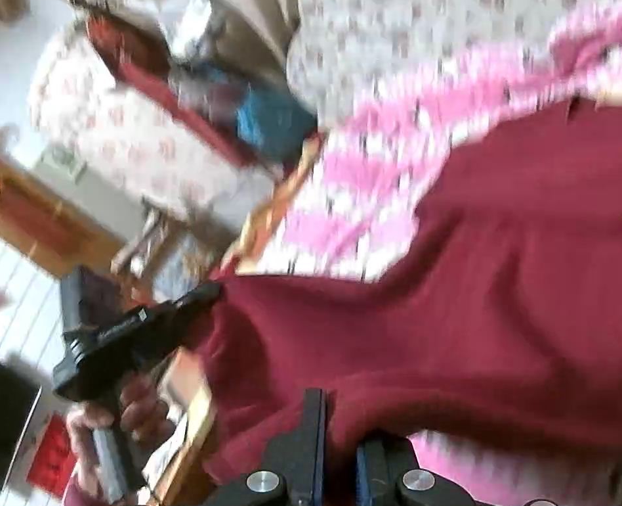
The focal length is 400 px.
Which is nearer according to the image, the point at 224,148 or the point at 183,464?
the point at 183,464

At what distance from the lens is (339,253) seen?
66.4 cm

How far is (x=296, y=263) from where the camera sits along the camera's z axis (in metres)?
0.678

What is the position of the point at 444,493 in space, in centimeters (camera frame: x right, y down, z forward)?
(2.8, 5.0, 7.1)

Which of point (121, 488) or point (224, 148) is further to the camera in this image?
point (224, 148)

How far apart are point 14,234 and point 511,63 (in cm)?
227.0

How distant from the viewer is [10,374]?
1598 mm

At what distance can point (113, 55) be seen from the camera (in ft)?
4.034

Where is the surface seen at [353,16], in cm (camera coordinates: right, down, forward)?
(8.5, -50.9, 75.9)

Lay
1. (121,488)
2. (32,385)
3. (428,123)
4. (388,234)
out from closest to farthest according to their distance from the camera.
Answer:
(121,488) < (388,234) < (428,123) < (32,385)

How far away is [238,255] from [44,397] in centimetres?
167.6

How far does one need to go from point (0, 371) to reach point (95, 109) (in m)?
1.383

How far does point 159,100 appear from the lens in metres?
1.267

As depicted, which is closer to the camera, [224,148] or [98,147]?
[224,148]

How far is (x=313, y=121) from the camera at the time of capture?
1275 millimetres

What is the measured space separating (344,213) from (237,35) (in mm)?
1072

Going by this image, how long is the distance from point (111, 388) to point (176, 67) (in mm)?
1267

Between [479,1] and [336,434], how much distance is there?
2.181 ft

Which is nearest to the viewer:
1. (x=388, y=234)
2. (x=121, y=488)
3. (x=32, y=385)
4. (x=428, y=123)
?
(x=121, y=488)

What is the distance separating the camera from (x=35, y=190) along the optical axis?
184.3 centimetres

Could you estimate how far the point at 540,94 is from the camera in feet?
1.550

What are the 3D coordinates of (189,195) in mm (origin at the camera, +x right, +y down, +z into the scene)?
(-547, -267, 1771)

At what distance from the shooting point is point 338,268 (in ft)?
2.113
